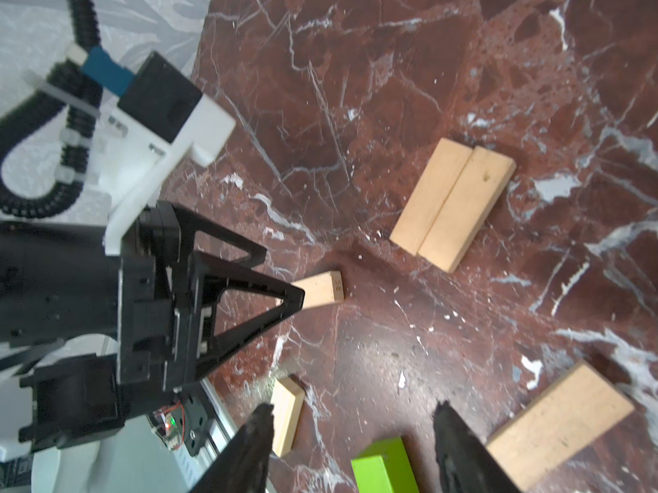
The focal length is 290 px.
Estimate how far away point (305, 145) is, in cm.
29.7
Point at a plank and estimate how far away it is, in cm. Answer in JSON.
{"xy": [578, 409], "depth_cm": 14.5}
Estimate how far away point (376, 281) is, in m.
0.236
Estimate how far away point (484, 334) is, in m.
0.185
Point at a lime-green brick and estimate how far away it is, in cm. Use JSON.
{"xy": [381, 467], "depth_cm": 19.0}
